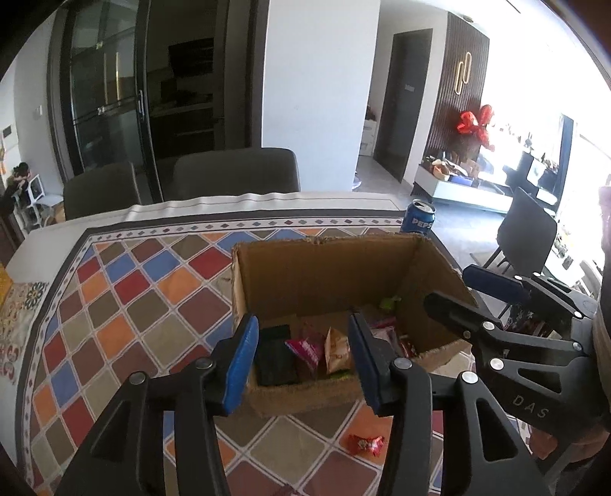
The spot at pixel 327,313 is at a depth of 0.342m.
Checking the open cardboard box @ 325,267 against the blue Pepsi can @ 418,218, the farther from the camera turns out to be the blue Pepsi can.
Of the small red candy @ 366,445 and the colourful diamond-pattern cloth @ 134,298, the one sitting further away is the colourful diamond-pattern cloth.
Along the camera's viewing axis, the spot at pixel 195,230 is 0.487m out.
The distance of the spot at pixel 250,93 from the colourful diamond-pattern cloth @ 134,298 is about 1.163m.
Of the spot at pixel 333,369 and the spot at pixel 233,72, the camera is farther from the spot at pixel 233,72.
The spot at pixel 250,93 sits 1.000m from the camera.
The front-to-back separation from the spot at pixel 195,183 back to the spot at pixel 399,160 is 2.192m.
